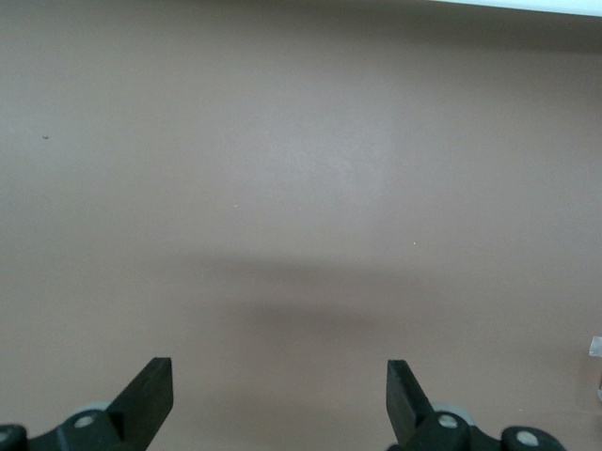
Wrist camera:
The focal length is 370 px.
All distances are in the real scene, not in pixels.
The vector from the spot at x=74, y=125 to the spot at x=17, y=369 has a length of 40.7 cm.
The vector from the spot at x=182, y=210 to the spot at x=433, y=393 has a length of 47.9 cm.
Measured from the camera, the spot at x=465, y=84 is 52.8 cm away.
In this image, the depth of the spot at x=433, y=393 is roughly 56.1 cm.
